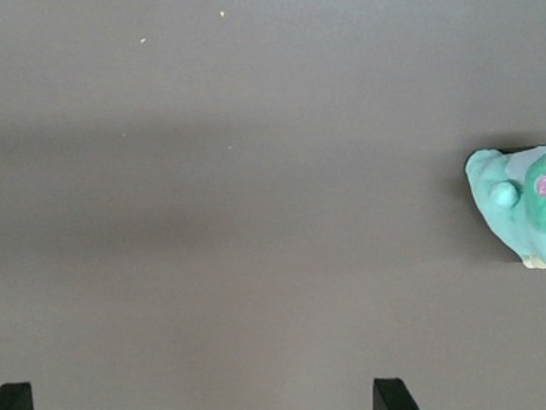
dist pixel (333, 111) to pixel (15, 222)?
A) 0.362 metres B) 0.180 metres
A)
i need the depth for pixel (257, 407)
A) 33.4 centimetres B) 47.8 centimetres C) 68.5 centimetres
C)
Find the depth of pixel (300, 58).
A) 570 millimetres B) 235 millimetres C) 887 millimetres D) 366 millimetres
A)
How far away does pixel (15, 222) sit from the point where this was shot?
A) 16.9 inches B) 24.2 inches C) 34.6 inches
B)
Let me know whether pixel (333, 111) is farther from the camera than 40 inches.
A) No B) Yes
A)
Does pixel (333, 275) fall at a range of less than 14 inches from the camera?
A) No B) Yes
A)
